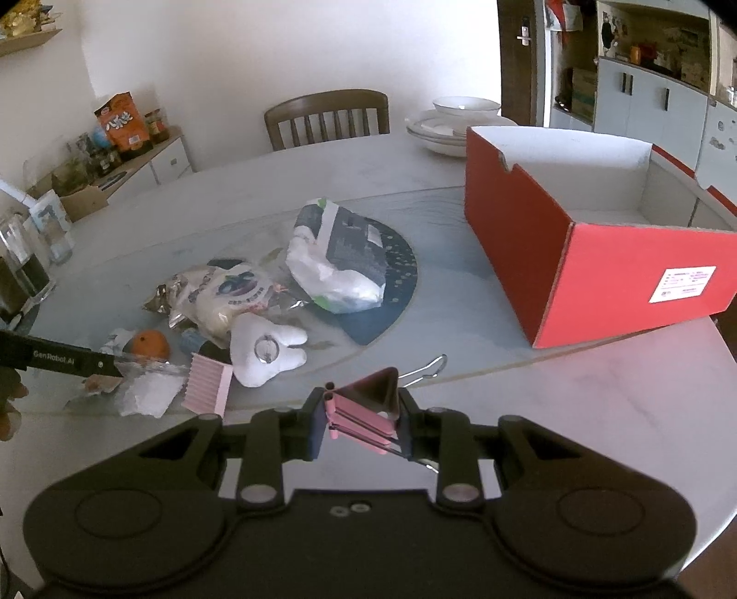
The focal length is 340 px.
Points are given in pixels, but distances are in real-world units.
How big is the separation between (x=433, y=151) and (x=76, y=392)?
0.586m

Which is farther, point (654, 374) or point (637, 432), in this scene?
point (654, 374)

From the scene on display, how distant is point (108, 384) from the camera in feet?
0.770

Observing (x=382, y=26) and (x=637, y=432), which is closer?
(x=637, y=432)

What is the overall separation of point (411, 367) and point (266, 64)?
1.257 meters

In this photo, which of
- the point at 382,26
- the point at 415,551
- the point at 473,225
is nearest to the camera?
the point at 415,551

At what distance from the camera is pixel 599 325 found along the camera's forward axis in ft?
0.704

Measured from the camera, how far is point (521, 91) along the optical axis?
2363 mm

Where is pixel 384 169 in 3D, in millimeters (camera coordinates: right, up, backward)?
(35, 228, -501)

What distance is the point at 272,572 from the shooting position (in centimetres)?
3.7

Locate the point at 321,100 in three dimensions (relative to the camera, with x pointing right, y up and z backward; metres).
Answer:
(-0.144, 0.772, -1.056)

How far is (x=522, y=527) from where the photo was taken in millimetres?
44

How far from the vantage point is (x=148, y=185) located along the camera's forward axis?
0.877m

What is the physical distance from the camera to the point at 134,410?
21.6cm

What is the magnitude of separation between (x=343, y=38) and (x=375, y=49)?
0.403 ft

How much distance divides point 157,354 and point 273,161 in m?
0.488

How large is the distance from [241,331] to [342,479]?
0.125 metres

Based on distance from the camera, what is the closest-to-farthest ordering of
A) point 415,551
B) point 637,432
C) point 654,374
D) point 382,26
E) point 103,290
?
point 415,551, point 637,432, point 654,374, point 103,290, point 382,26

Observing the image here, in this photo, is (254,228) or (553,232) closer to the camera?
(553,232)

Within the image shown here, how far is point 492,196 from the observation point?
0.912ft

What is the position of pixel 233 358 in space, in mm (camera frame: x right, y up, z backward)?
(-91, -31, -232)

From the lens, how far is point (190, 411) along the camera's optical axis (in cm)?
23.4

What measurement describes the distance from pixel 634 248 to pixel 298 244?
0.764 feet
